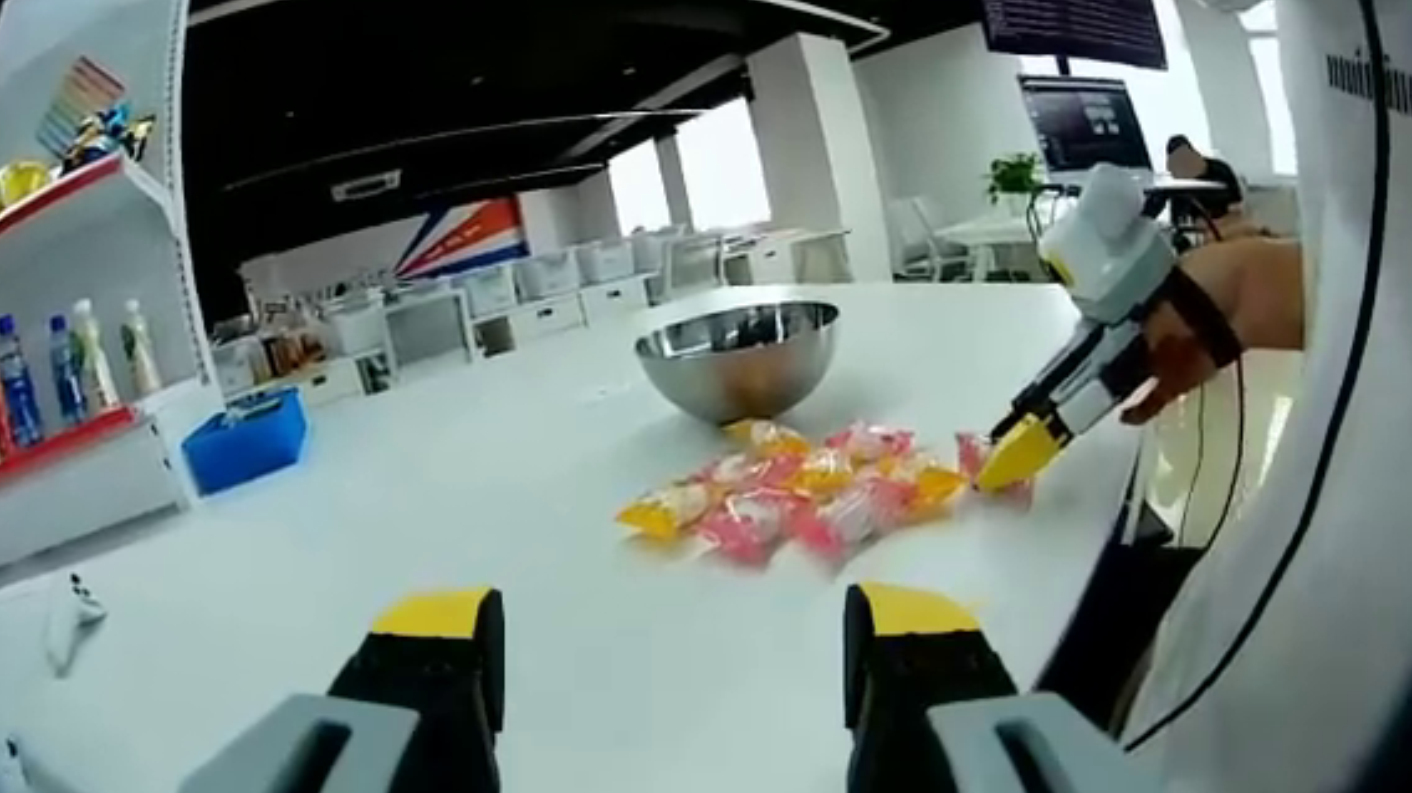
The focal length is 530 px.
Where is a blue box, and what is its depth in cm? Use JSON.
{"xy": [244, 443], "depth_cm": 57.4}
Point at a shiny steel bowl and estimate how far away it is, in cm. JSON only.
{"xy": [754, 359], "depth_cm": 40.9}
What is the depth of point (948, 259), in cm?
245.6
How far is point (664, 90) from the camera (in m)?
5.117
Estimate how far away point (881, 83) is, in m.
4.577
